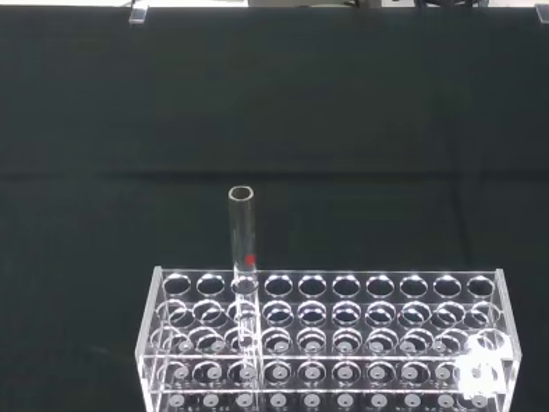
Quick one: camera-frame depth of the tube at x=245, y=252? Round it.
I'd estimate 57 centimetres.
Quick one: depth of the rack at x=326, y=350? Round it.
I'd estimate 59 centimetres.
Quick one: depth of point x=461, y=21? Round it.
I'd estimate 104 centimetres.
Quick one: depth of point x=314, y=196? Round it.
I'd estimate 79 centimetres.
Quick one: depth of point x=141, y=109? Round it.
I'd estimate 90 centimetres.
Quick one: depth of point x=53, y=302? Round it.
I'd estimate 69 centimetres.
